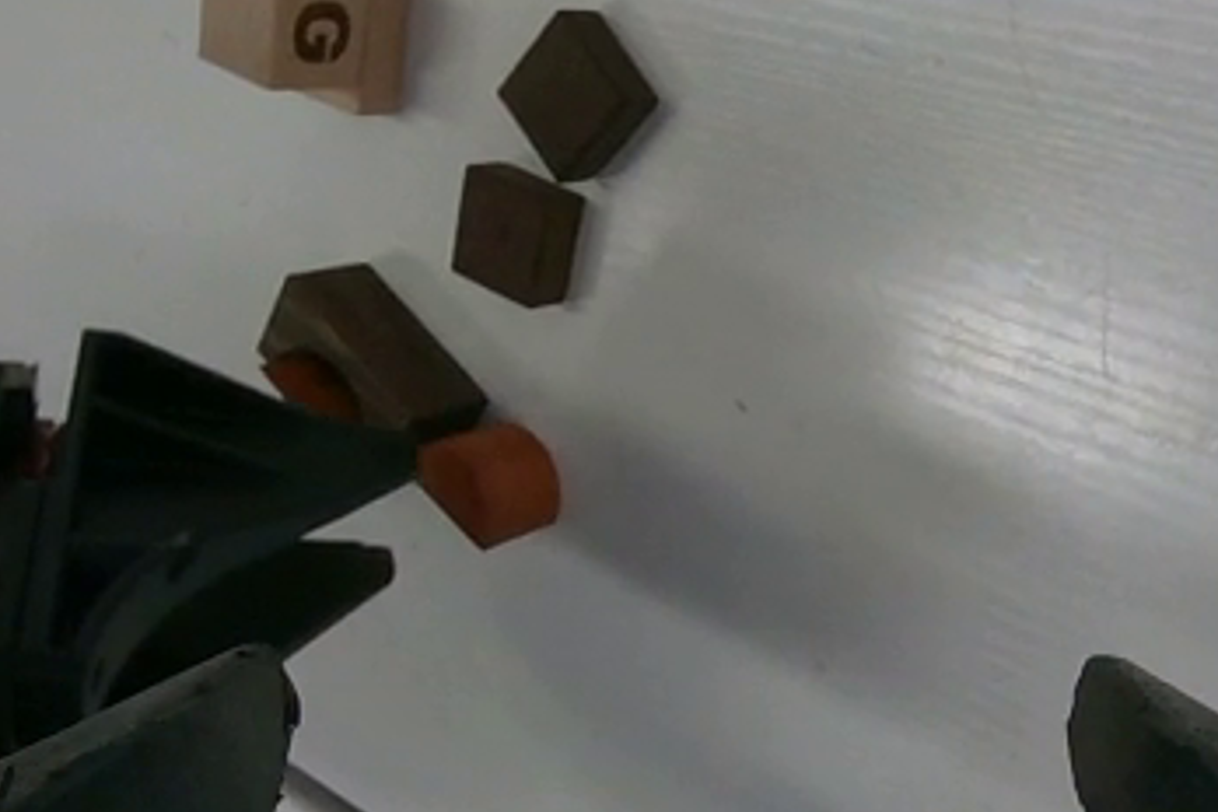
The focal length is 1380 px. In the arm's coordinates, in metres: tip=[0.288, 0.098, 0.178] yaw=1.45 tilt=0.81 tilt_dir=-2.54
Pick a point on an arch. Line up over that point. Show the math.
Arch: pixel (376, 341)
Spot straight below the gripper: (1178, 395)
Error right in the image ≈ -0.214 m
Error up in the image ≈ -0.008 m, ignoring height (the point only appears above the landing spot because of the viewpoint)
Image right, in the arm's axes = (cos(yaw), sin(yaw)) = (cos(1.45), sin(1.45)) = (0.121, 0.993)
Image up, in the arm's axes = (-sin(yaw), cos(yaw)) = (-0.993, 0.121)
Move = error right × image right + error up × image up = -0.214 × (0.121, 0.993) + (-0.008) × (-0.993, 0.121) = (-0.018, -0.213) m
Target = tip + move = (0.288, 0.098) + (-0.018, -0.213) = (0.270, -0.115) m
Distance to move = √((-0.018)² + (-0.213)²) = 0.214 m
Lined up already (within 0.02 m)? 0.214 ≥ 0.02, so no
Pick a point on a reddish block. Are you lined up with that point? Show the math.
Reddish block: pixel (488, 481)
Spot straight below the gripper: (1178, 395)
Error right in the image ≈ -0.174 m
Error up in the image ≈ -0.041 m
Image right, in the arm's axes = (cos(yaw), sin(yaw)) = (cos(1.45), sin(1.45)) = (0.121, 0.993)
Image up, in the arm's axes = (-sin(yaw), cos(yaw)) = (-0.993, 0.121)
Move = error right × image right + error up × image up = -0.174 × (0.121, 0.993) + (-0.041) × (-0.993, 0.121) = (0.020, -0.178) m
Target = tip + move = (0.288, 0.098) + (0.020, -0.178) = (0.308, -0.080) m
Distance to move = √(0.020² + (-0.178)²) = 0.179 m
Lined up (within 0.02 m)? 0.179 ≥ 0.02, so no
